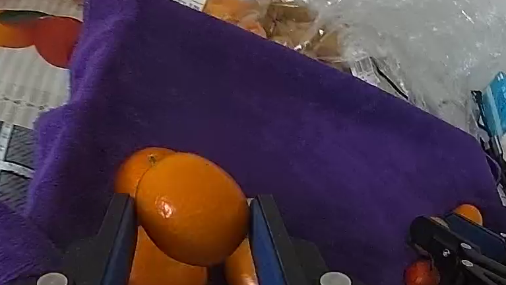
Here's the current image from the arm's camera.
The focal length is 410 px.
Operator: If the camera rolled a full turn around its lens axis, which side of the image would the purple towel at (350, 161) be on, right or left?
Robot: right
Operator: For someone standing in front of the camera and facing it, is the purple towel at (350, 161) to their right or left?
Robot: left
